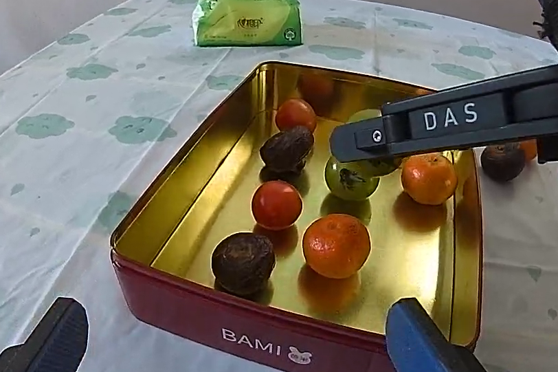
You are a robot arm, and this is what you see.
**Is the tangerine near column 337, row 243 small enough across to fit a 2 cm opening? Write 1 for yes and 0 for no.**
0

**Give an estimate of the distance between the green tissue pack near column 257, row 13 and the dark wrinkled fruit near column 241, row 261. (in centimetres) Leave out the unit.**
37.3

